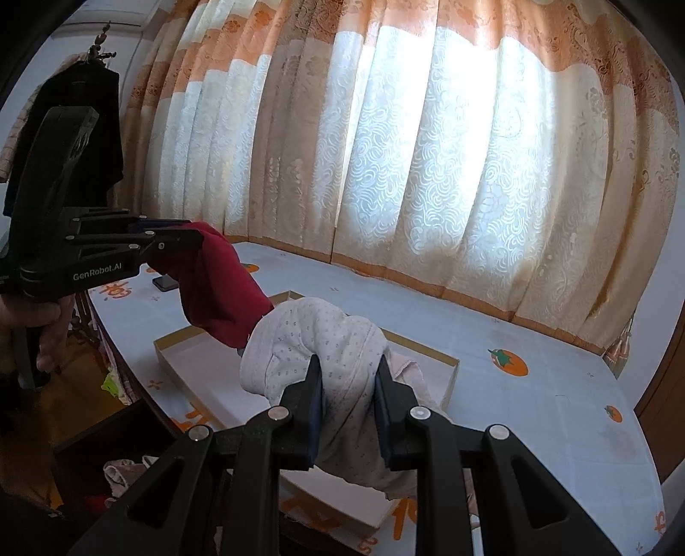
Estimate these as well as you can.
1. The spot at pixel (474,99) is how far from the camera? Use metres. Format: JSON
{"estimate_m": 0.406}
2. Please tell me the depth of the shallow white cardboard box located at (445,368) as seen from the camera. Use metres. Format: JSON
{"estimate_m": 0.325}
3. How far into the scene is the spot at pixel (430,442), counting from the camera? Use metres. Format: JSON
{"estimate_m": 0.060}
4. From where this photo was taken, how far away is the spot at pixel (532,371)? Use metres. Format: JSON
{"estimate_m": 0.353}
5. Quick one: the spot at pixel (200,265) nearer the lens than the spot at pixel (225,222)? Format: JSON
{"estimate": true}
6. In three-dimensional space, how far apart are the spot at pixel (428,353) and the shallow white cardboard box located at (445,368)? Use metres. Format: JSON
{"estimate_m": 0.032}
